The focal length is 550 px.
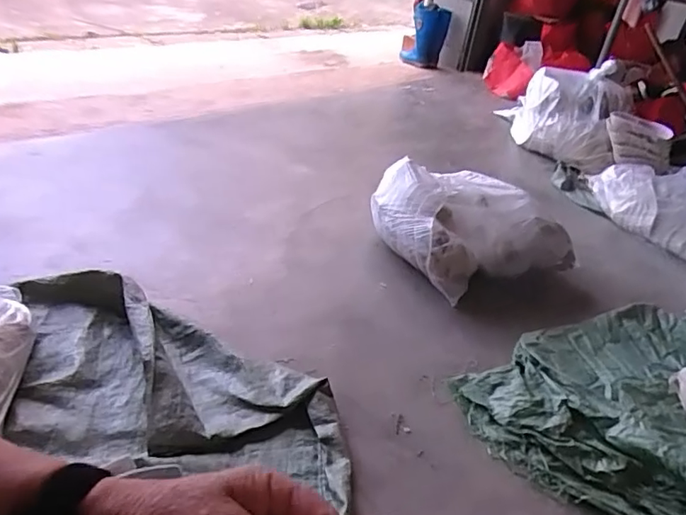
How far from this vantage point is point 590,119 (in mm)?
2268

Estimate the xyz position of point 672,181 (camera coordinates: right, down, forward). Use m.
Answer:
(1.152, -0.266, 1.893)

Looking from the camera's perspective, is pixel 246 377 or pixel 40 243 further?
pixel 40 243

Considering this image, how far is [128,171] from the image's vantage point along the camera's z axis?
1687 millimetres

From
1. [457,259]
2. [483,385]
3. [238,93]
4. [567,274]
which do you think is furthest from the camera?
[238,93]

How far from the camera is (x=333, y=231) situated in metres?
1.629

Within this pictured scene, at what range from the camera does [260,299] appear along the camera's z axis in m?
1.322

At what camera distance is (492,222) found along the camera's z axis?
1.461 meters

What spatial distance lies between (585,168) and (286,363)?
5.457ft

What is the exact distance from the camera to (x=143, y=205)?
5.114 feet

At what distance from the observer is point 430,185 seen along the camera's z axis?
1471 mm

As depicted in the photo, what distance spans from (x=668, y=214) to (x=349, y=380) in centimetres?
132.0

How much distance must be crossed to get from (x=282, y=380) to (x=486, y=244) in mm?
661

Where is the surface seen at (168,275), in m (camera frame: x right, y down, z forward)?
(-0.411, 0.043, 1.315)

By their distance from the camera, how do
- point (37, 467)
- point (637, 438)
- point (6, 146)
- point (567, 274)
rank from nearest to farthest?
point (37, 467) < point (637, 438) < point (567, 274) < point (6, 146)

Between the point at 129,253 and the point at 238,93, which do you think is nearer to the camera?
the point at 129,253

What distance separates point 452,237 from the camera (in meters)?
1.344

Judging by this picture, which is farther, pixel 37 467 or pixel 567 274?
pixel 567 274

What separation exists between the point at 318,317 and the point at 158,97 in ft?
4.547

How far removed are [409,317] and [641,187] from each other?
3.563ft

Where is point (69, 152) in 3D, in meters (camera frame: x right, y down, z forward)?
(-0.851, -0.328, 1.725)

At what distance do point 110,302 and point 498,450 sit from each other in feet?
2.716

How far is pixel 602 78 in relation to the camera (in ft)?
7.744
